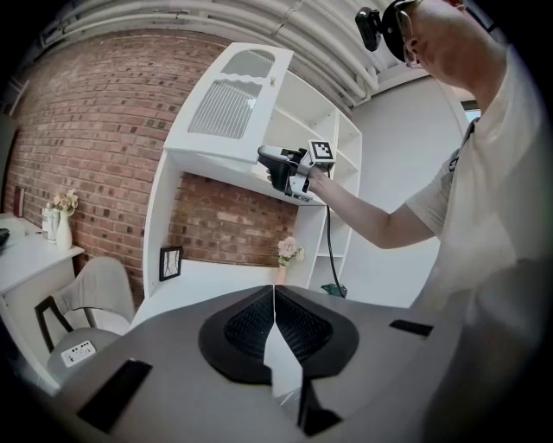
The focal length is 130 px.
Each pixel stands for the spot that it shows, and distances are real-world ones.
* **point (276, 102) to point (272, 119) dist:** 36cm
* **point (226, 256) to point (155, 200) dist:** 51cm
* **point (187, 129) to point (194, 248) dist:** 58cm
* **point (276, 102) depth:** 68cm
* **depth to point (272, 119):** 51cm
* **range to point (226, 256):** 74cm
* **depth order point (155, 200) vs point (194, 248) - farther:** point (194, 248)
